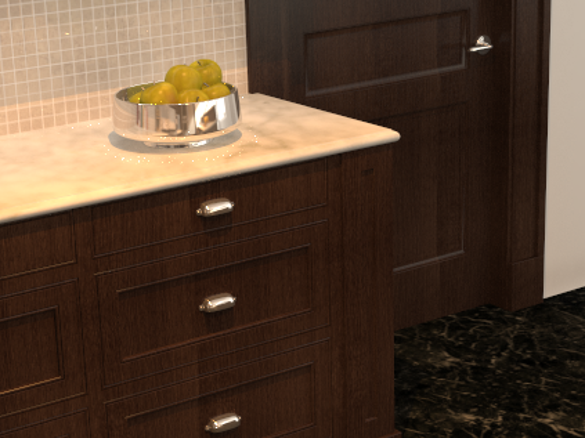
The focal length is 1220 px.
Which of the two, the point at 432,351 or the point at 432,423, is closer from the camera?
the point at 432,423

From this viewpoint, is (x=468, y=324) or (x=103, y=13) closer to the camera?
(x=103, y=13)

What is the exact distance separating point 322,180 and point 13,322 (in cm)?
83

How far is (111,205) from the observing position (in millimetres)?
2627

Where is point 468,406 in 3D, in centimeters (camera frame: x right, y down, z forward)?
(50, 54, 362)

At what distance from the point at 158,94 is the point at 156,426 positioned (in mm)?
772

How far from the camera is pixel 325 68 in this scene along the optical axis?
3.75m

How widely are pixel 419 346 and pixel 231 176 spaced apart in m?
1.44

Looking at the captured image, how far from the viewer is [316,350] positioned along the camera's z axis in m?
3.06

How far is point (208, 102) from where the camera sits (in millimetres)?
2830

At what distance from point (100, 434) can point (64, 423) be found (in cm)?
10

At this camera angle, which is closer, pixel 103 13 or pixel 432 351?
pixel 103 13

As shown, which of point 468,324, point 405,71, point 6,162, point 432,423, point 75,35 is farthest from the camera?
point 468,324

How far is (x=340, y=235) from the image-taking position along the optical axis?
3018 mm

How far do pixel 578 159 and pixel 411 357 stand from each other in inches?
38.0

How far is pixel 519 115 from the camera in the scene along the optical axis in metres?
4.12

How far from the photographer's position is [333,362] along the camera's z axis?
310 cm

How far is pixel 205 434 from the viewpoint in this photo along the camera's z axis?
294cm

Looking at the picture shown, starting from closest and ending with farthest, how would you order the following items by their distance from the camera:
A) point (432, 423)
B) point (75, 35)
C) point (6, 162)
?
point (6, 162) < point (75, 35) < point (432, 423)

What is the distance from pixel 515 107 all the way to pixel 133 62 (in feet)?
4.68

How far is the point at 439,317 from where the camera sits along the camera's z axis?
4248 millimetres

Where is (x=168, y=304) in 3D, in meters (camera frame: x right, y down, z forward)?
(-0.28, 0.20, 2.79)

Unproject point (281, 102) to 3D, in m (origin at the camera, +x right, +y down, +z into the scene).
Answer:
(-0.03, -0.32, 3.35)
